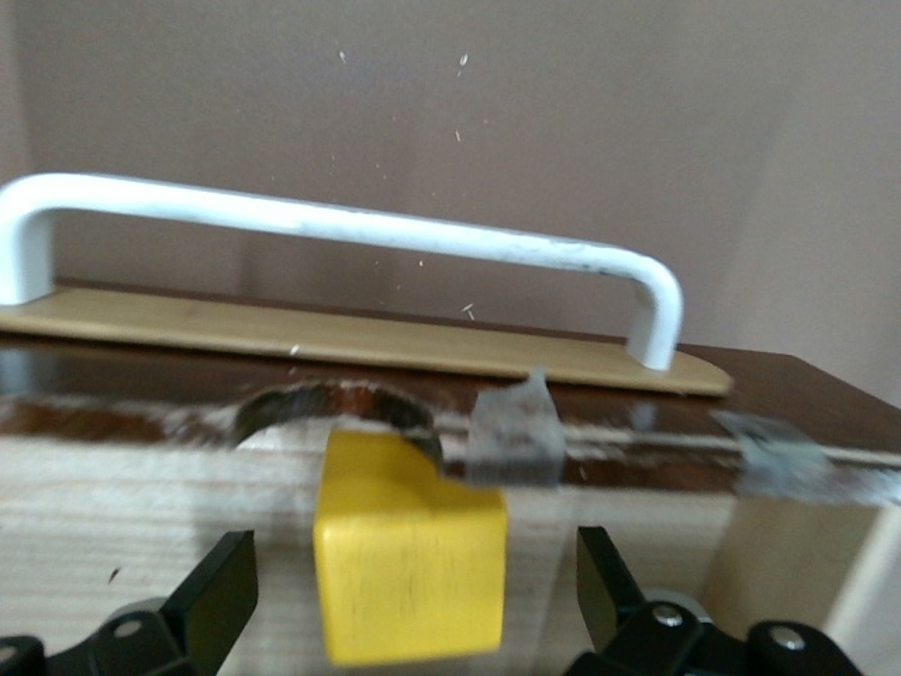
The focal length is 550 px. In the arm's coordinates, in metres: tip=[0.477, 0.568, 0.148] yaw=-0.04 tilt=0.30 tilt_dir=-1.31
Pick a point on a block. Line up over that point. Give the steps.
Block: at (410, 566)
Spot straight below the gripper: (418, 538)
Offset right in the image ≈ -0.003 m
Offset up in the image ≈ 0.015 m (measured in the arm's xy plane; from this camera angle, the point appears below the landing spot)
Image right, in the arm's axes = (cos(yaw), sin(yaw)) = (cos(-0.04), sin(-0.04)) = (0.999, -0.040)
Image up, in the arm's axes = (-sin(yaw), cos(yaw)) = (0.040, 0.999)
Move = offset right × image right + offset up × image up = -0.003 × (0.999, -0.040) + 0.015 × (0.040, 0.999) = (-0.002, 0.015) m
Goal = tip + move = (0.477, 0.568) + (-0.002, 0.015) = (0.475, 0.583) m
Distance to move = √((-0.002)² + 0.015²) = 0.015 m
Lined up before moving (within 0.02 m)? 0.015 < 0.02, so yes
